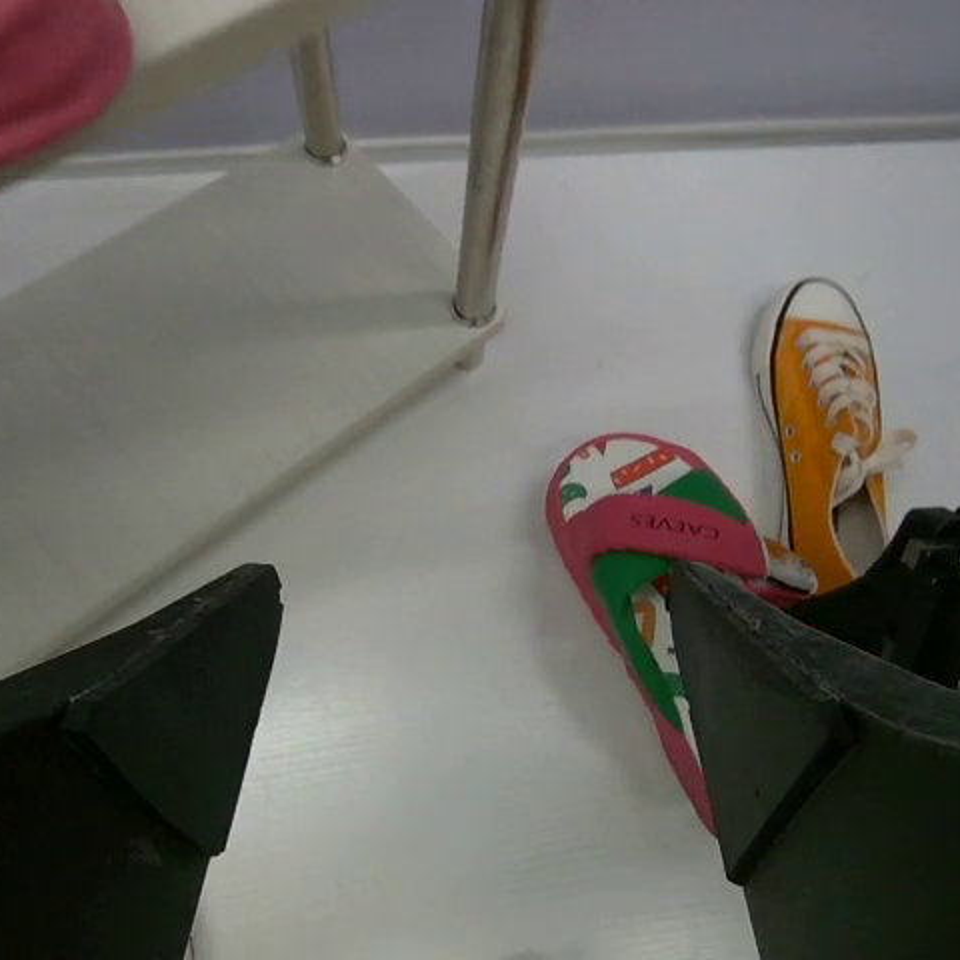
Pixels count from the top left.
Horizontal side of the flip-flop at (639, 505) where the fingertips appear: left
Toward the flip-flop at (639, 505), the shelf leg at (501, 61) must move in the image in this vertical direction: down.
